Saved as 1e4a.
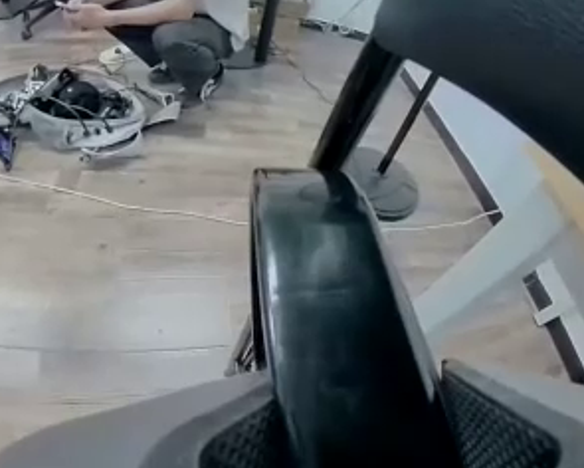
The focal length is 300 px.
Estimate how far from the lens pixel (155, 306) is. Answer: It's about 79 cm away.
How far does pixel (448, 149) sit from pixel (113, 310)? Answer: Straight line: 167 cm.
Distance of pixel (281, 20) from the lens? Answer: 182 cm, roughly.
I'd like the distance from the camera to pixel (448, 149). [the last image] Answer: That's 150 cm.
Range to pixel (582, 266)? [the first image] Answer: It's about 16 cm away.
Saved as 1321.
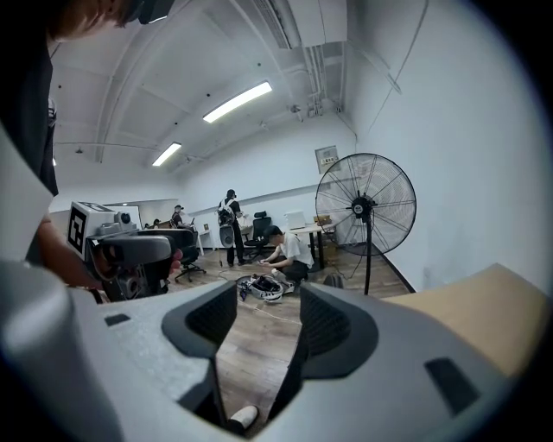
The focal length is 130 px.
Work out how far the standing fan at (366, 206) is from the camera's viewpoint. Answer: Approximately 83 cm.
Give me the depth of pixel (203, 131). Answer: It's 271 cm away.
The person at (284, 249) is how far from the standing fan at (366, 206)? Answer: They're about 119 cm apart.
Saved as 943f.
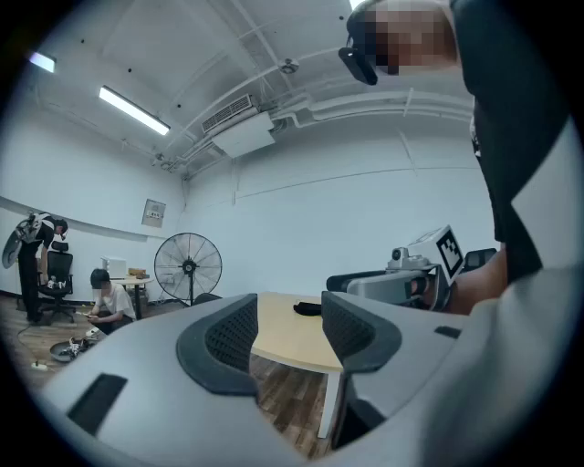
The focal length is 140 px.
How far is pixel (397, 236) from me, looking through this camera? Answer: Its depth is about 129 cm.
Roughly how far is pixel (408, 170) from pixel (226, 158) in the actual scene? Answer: Around 318 cm, point to point.
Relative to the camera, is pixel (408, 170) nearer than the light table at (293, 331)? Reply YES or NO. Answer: NO
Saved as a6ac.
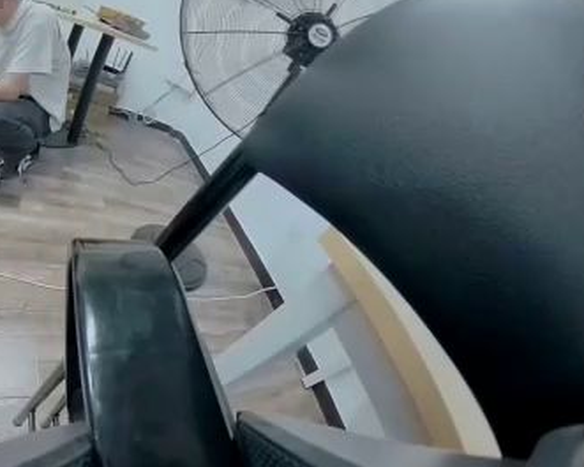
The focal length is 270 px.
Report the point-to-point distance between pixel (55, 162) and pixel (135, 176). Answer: It comes to 52 cm.
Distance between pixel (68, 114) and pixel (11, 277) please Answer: Estimated: 167 cm.
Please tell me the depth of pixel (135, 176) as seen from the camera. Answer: 154 cm or so.
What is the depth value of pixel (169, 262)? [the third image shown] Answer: Around 125 cm.
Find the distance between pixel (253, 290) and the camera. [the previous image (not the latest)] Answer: It's 182 cm away.
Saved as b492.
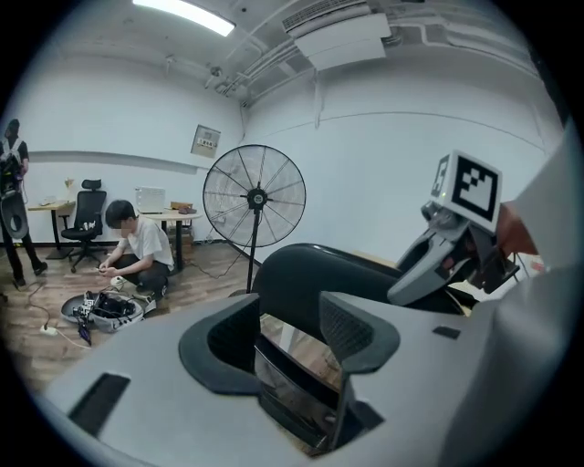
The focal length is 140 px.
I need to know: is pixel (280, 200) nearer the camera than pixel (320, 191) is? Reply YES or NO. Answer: YES
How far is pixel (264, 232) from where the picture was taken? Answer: Looks like 115 cm.
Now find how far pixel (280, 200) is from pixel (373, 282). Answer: It's about 99 cm.
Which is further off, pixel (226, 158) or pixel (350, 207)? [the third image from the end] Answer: Pixel (226, 158) lies farther out.
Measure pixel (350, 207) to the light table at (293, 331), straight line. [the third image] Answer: That's roughly 138 cm.
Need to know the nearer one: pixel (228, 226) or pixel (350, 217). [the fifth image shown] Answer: The nearer one is pixel (228, 226).
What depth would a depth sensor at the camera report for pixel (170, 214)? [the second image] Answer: The camera is 439 cm from pixel (170, 214).
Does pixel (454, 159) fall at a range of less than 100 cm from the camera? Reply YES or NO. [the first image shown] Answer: NO
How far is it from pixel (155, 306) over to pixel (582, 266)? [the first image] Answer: The distance is about 88 cm.
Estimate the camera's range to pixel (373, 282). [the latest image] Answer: Approximately 17 cm.
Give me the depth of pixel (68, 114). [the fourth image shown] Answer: That's 153 cm.
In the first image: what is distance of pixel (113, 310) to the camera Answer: Pixel (113, 310) sits about 76 cm away.
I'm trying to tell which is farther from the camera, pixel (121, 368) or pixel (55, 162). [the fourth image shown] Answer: The farther one is pixel (55, 162).
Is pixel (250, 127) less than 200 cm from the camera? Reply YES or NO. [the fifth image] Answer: NO
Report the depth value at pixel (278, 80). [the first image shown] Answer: Approximately 142 cm.
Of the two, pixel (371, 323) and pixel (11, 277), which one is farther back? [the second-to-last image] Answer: Pixel (11, 277).
